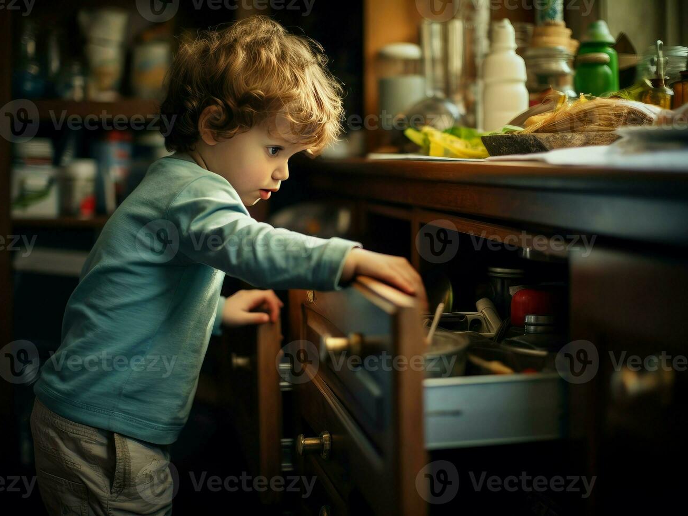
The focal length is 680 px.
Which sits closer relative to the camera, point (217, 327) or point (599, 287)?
point (599, 287)

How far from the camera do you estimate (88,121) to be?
181cm

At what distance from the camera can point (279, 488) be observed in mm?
947

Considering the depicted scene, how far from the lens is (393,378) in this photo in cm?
57

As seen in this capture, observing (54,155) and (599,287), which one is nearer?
(599,287)

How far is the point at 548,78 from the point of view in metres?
1.40

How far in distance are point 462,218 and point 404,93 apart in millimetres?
850

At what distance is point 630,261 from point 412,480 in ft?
0.86

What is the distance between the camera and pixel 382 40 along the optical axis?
1772mm

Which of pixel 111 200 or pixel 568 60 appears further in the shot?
pixel 111 200

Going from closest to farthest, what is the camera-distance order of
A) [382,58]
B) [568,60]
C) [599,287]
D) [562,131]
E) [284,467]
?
[599,287] < [562,131] < [284,467] < [568,60] < [382,58]

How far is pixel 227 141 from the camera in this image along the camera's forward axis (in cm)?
103

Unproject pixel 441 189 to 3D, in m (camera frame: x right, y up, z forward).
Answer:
(0.14, 0.10, 0.95)

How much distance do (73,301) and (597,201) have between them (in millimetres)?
762

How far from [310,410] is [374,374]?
366mm

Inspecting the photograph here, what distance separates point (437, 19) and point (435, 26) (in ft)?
0.17

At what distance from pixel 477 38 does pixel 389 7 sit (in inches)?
9.6

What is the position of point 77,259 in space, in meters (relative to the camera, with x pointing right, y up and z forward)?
(-0.76, -0.01, 1.94)

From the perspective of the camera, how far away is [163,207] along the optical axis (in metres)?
0.93

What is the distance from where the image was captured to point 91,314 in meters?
0.98

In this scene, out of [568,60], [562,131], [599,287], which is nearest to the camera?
[599,287]

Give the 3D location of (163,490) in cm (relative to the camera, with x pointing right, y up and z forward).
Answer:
(-27, -35, 101)

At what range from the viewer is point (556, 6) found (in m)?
1.45
